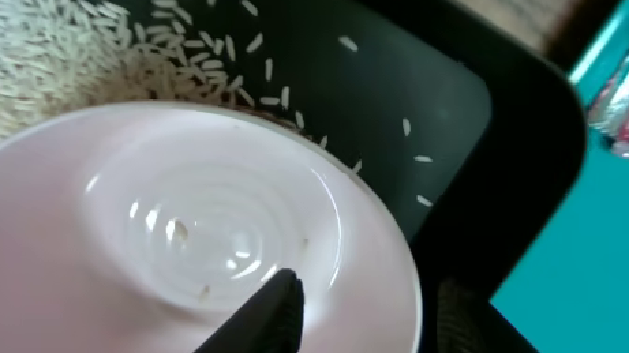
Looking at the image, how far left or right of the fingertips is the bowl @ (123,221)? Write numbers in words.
Eight centimetres left.
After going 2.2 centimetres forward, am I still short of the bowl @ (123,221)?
Yes.
